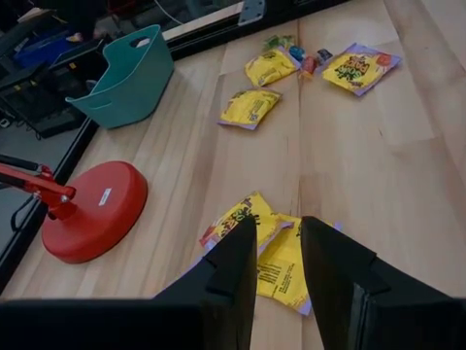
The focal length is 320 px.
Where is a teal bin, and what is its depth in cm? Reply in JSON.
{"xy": [121, 101], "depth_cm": 50.9}
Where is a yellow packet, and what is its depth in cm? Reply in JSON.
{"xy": [275, 64], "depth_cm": 47.8}
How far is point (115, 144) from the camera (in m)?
0.53
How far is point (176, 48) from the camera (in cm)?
64.6
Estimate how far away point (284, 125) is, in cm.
39.3
